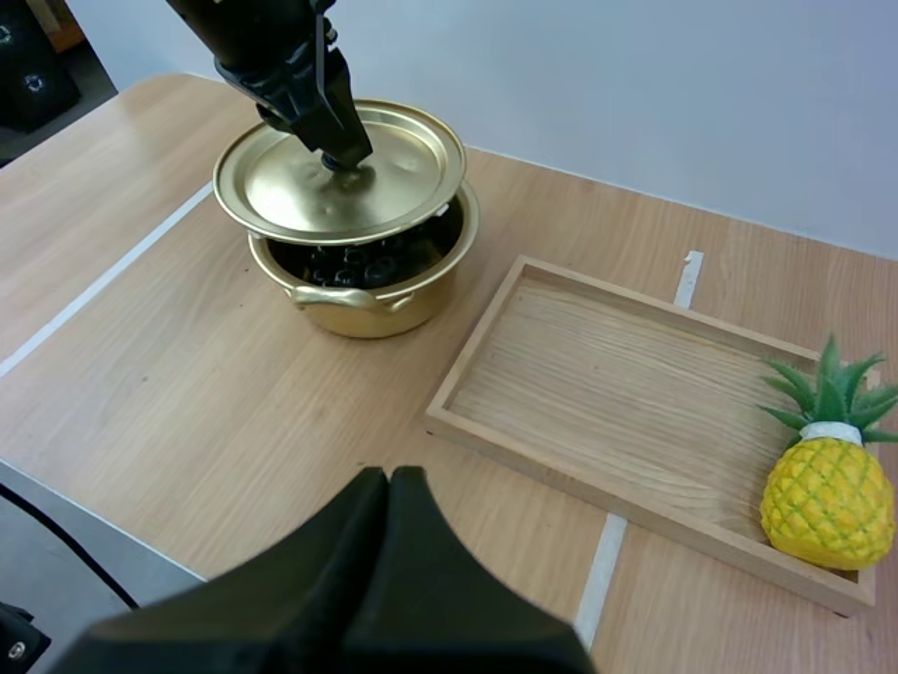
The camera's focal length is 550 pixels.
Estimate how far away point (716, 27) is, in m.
0.386
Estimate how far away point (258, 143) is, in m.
0.379
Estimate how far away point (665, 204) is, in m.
0.501
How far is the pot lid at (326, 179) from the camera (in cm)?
36.8
